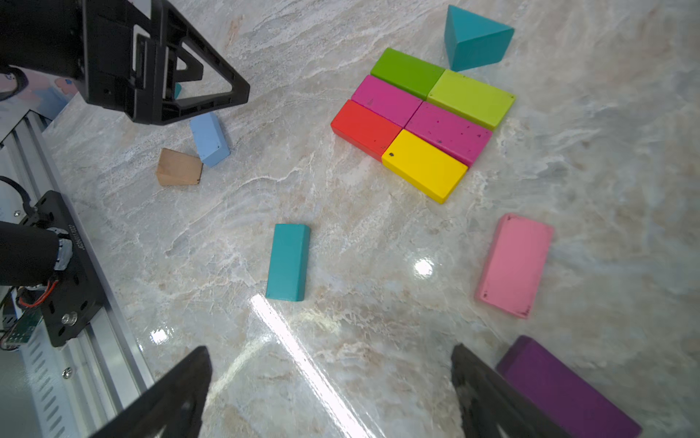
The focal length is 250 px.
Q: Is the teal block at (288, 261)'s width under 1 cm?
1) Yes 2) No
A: 2
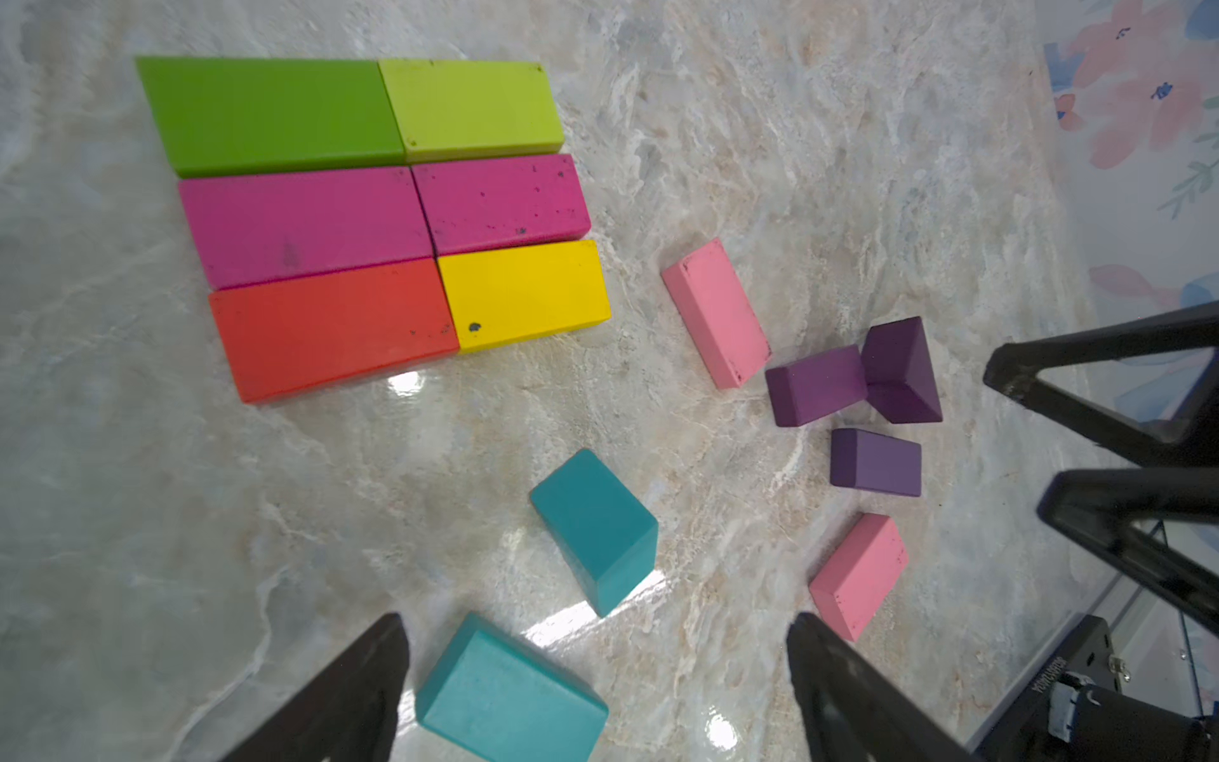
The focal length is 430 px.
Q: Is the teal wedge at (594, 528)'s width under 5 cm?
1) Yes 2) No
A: 1
